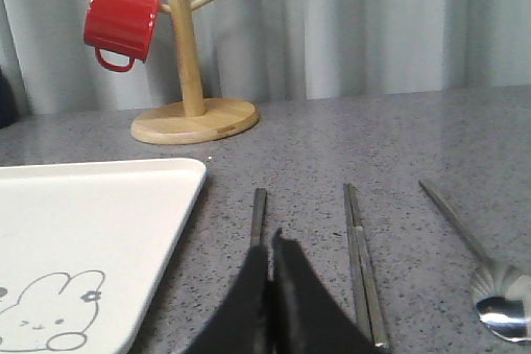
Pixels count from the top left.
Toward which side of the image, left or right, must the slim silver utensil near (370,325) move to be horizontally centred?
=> left
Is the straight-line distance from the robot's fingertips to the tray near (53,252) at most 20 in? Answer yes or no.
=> Yes.
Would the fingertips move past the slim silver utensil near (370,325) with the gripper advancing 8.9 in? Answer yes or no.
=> Yes.
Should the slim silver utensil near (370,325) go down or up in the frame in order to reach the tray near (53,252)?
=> up
